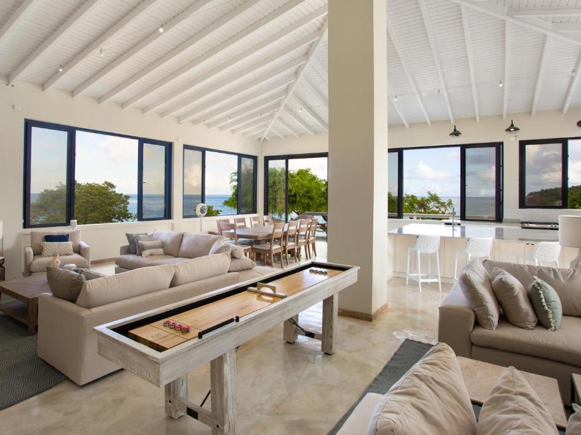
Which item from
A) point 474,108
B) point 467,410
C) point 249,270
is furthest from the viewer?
point 474,108

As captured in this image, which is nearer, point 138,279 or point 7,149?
point 138,279

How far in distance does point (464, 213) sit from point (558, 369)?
6943 mm

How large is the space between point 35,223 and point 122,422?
5.67m

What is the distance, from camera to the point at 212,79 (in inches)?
289

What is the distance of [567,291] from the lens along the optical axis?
9.94 feet

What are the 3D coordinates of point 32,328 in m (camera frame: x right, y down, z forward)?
(-2.63, 1.13, 3.55)

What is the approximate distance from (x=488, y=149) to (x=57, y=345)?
9.19m

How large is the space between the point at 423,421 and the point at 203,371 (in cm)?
236

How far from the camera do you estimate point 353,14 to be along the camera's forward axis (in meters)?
4.15

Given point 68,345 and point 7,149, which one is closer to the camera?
point 68,345

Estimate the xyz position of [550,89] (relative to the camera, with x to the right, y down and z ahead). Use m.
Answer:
(5.19, -2.56, 7.06)

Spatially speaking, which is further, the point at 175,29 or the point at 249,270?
the point at 175,29

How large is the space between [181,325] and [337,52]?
12.3ft

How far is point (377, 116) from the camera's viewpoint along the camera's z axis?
4111mm

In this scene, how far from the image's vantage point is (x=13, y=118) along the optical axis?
5944 mm

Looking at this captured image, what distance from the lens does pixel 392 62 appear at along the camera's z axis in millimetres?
6901

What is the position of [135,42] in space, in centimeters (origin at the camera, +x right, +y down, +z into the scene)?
(-248, -279, 557)

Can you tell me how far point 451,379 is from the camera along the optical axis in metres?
1.17

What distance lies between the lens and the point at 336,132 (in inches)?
168

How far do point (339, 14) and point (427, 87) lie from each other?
4079mm

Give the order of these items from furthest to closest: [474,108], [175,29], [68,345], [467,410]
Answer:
[474,108]
[175,29]
[68,345]
[467,410]

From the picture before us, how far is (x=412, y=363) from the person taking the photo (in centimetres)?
304
